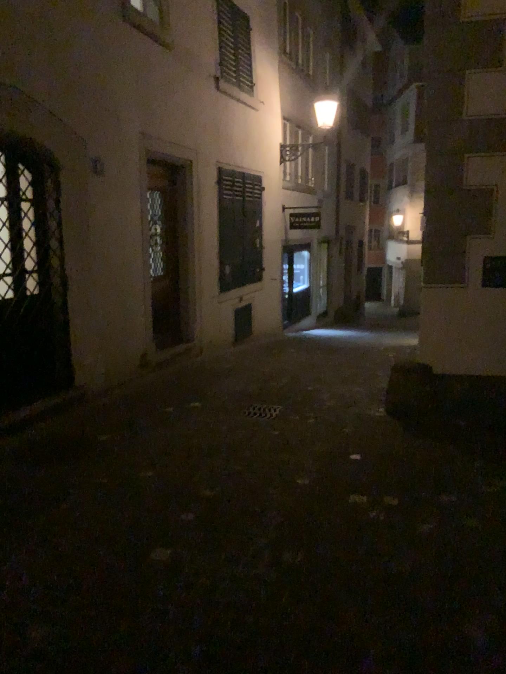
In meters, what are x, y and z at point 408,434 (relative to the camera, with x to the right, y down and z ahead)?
(1.27, 0.85, 4.59)

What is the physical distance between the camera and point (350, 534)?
3029 mm

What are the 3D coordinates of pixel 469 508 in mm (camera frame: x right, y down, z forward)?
(1258, 1036, 3277)

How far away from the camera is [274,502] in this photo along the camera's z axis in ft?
11.3

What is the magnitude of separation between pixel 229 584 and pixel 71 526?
1.08 meters

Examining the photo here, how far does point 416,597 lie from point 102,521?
176 cm

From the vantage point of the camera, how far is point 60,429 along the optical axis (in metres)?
4.82

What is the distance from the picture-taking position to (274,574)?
2684 mm

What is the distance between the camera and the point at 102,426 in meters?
4.92

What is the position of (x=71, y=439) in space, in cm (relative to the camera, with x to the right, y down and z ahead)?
(-146, 89, 458)

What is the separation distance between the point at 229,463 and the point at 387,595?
1.81m

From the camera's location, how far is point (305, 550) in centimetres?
289

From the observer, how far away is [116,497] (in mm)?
3543

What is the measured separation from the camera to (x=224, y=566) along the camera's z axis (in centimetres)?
278

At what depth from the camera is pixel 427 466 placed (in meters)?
3.94
